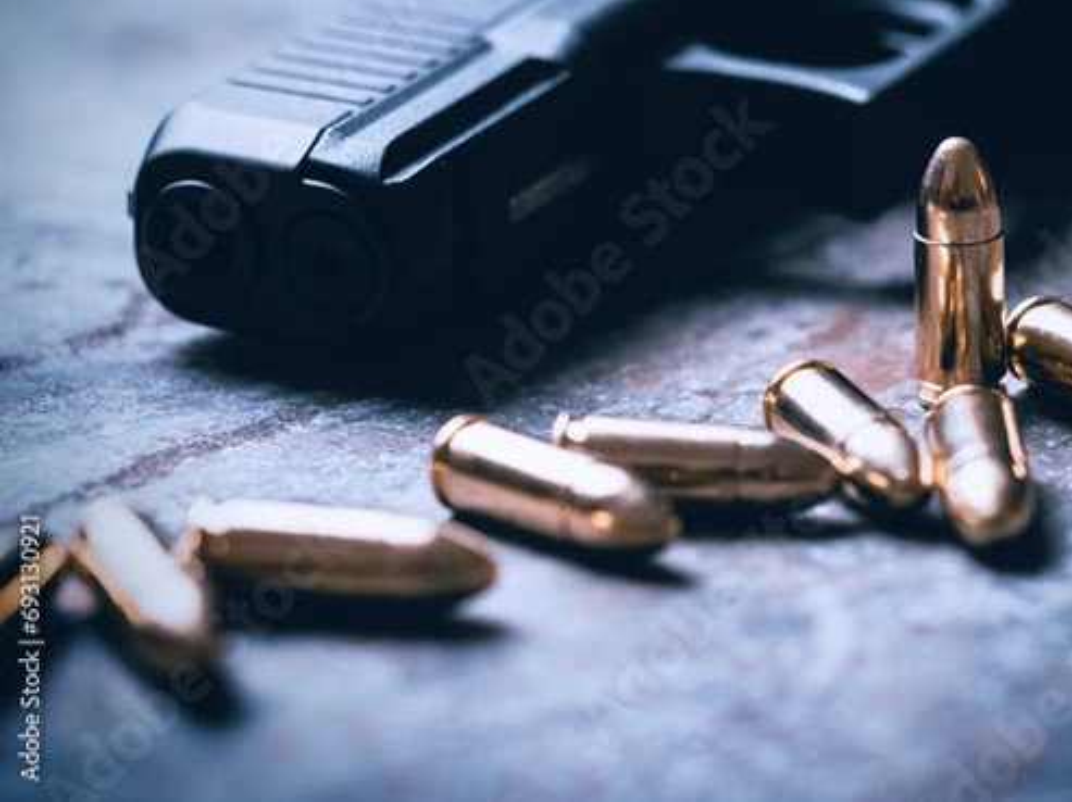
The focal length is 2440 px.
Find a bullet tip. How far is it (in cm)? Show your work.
Location: (957, 196)
Edges: (953, 138), (960, 242)
Size in pixels = sqrt((960 - 953)^2 + (242 - 138)^2) = 104 px
Actual size ≈ 1.1 cm
Depth = focal length * actual size / size in pixels = 2440 * 1.1 / 104 = 25.8 cm
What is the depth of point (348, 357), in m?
0.262
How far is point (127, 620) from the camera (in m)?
0.215
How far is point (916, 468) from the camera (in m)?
0.229
